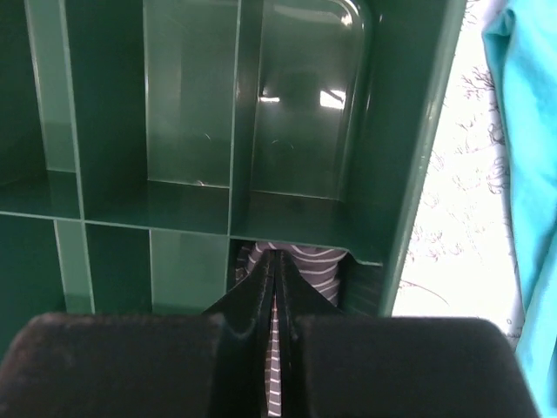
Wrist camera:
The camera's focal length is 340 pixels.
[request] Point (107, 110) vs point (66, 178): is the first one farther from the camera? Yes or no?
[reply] no
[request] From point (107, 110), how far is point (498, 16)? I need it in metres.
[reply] about 0.189 m
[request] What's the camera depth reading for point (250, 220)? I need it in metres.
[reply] about 0.160 m
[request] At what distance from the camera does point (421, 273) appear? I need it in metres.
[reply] about 0.215 m
